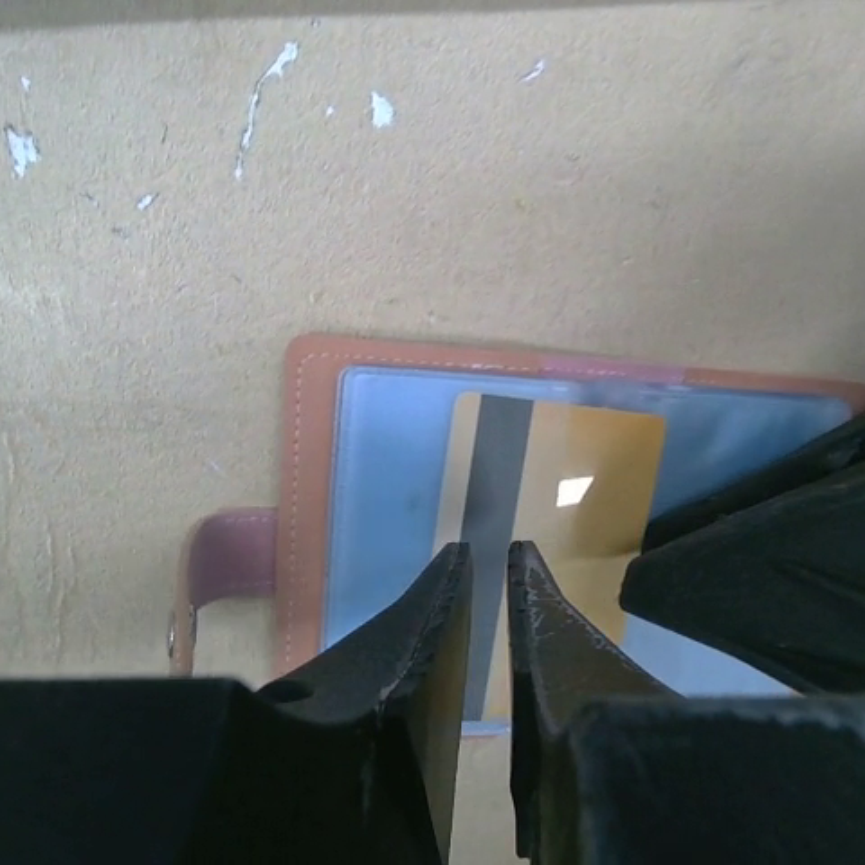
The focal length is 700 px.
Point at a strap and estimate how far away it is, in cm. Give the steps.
Position in the image: (227, 548)
Edge pixels: (175, 590), (272, 593)
Size in pixels = √((272 - 175)² + (593 - 590)²) = 97 px
Real size ≈ 2.1 cm
Distance = focal length × real size / size in pixels = 700 × 2.1 / 97 = 15.2 cm
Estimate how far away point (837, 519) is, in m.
0.136
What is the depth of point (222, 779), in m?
0.032
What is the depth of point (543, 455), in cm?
17.7
